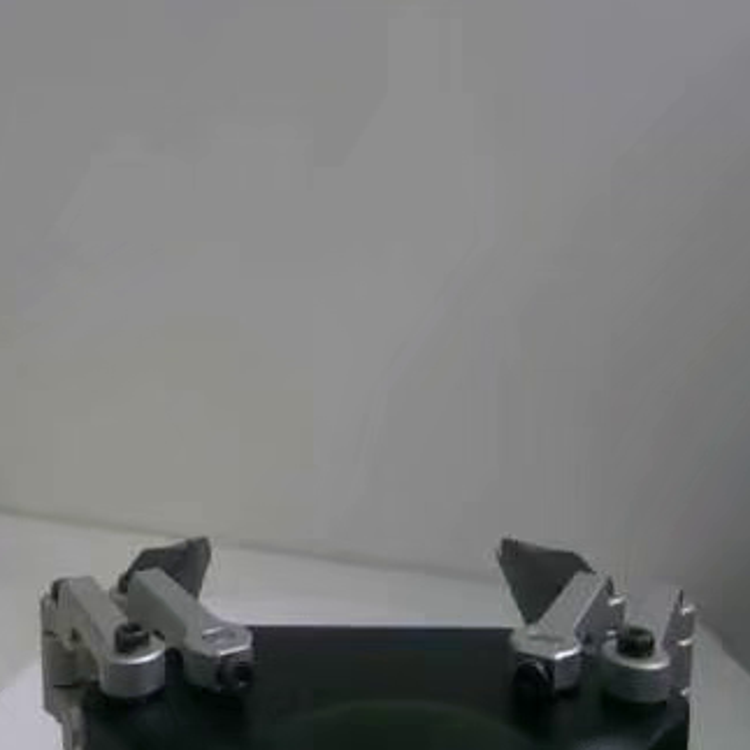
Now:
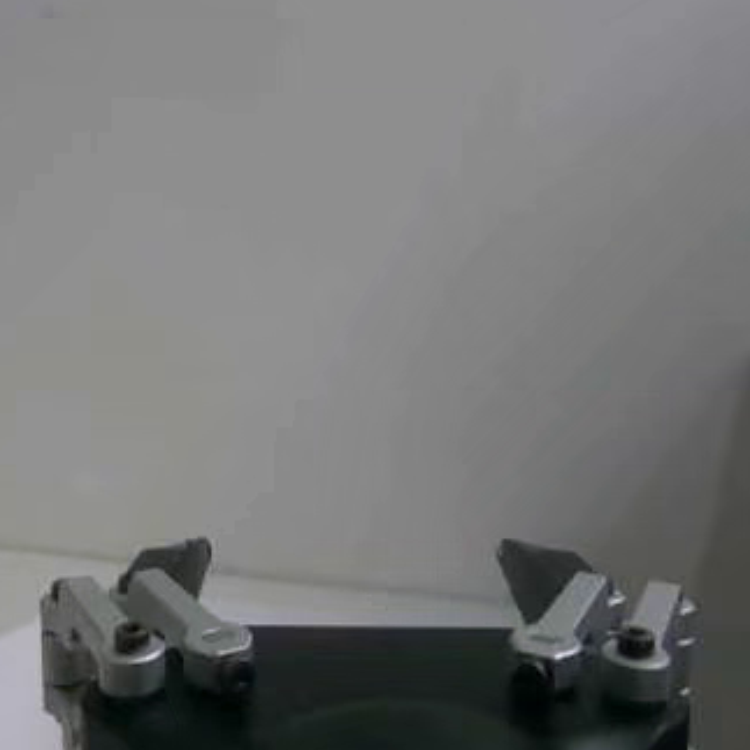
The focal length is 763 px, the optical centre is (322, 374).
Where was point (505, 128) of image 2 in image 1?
[644, 66]
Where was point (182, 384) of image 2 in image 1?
[291, 366]
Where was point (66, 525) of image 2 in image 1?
[182, 510]
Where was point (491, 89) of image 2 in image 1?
[626, 22]
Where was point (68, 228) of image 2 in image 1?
[174, 211]
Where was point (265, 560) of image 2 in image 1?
[383, 549]
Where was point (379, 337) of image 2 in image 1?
[501, 311]
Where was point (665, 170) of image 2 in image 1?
out of view
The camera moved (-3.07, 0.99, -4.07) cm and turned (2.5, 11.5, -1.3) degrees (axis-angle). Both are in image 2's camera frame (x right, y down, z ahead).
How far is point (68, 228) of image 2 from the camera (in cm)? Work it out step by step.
In image 1: (174, 211)
Lens distortion: small
With the camera's turn undone = (174, 211) rotated by (-2.5, -11.5, 1.3) degrees = (12, 231)
Disparity in x = 12 - 68 = -56 px
Pixels from centre = 12 - 322 = -310 px
Depth = (focal length * move right - pixels from centre * move ahead) / disparity = (763 * (-3.07) - (-310) * (-4.07)) / (-56) = (-2342.41 - 1261.7) / (-56) = -3604.11 / (-56) = 64.4 cm
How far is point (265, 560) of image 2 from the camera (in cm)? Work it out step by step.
In image 1: (383, 549)
Lens distortion: small
With the camera's turn undone = (383, 549) rotated by (-2.5, -11.5, 1.3) degrees = (225, 585)
Disparity in x = 225 - 265 = -40 px
Pixels from centre = 225 - 322 = -97 px
Depth = (focal length * move right - pixels from centre * move ahead) / disparity = (763 * (-3.07) - (-97) * (-4.07)) / (-40) = (-2342.41 - 394.79) / (-40) = -2737.2 / (-40) = 68.4 cm
